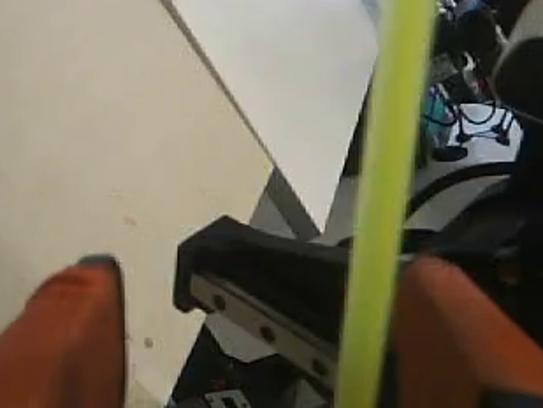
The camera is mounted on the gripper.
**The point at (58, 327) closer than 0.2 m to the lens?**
Yes

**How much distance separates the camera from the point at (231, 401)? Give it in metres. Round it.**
0.51 m

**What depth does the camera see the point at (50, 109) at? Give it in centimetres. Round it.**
52 cm

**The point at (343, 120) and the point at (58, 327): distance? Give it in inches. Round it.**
35 in

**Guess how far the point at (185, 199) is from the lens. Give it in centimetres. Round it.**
61 cm

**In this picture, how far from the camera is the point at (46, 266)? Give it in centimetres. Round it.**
46 cm

